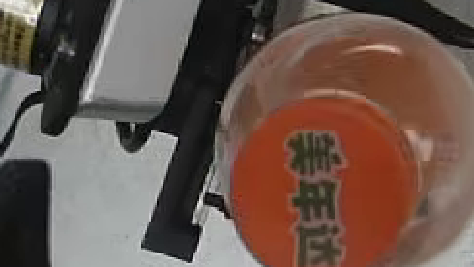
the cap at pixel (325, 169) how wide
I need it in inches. Best guess: 1.2 in.
